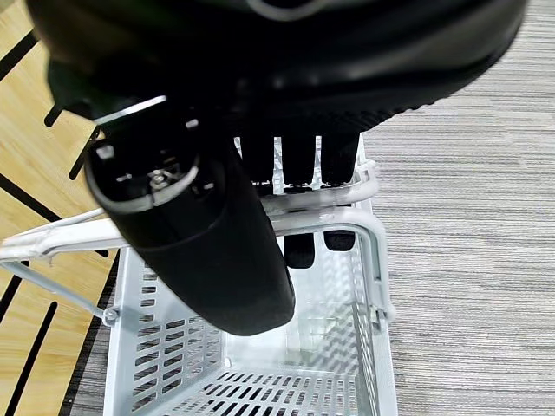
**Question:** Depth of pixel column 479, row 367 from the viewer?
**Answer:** Its depth is about 20.4 in.

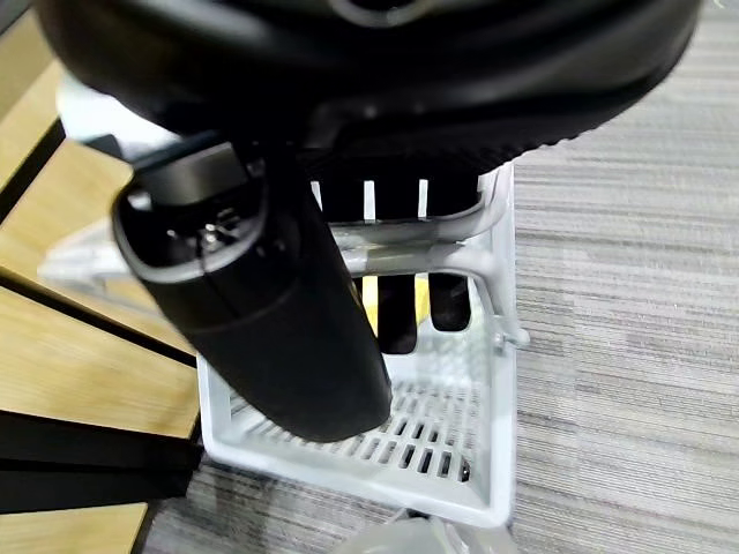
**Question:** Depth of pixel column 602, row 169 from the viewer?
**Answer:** Its depth is about 27.9 in.

